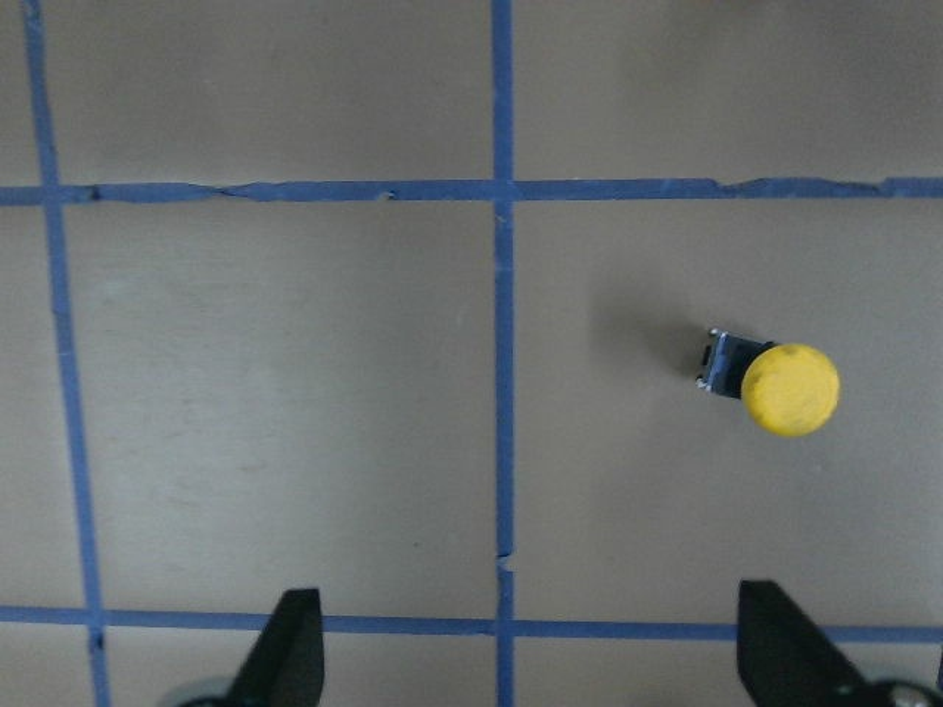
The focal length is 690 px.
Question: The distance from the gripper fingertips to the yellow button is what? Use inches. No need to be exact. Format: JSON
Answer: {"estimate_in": 7}

